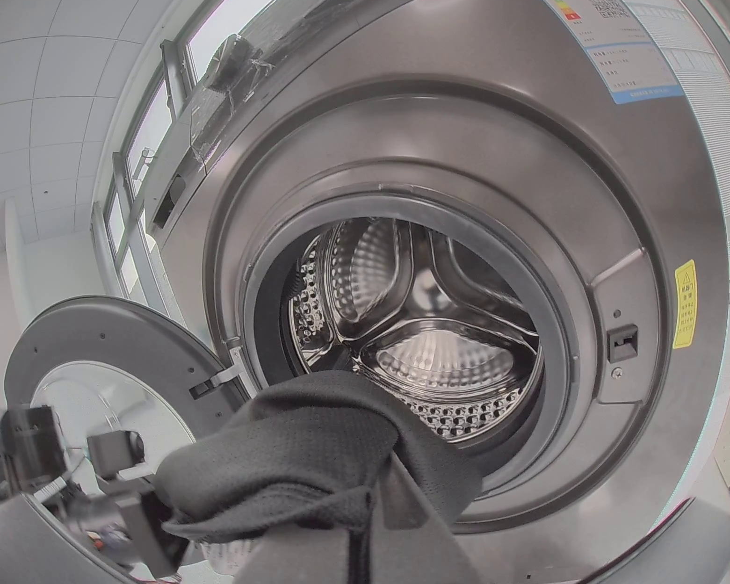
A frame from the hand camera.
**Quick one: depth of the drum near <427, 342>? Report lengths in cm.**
approx. 48.0 cm

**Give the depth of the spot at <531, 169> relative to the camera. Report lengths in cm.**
approx. 11.5 cm

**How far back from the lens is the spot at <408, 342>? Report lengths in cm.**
approx. 50.1 cm

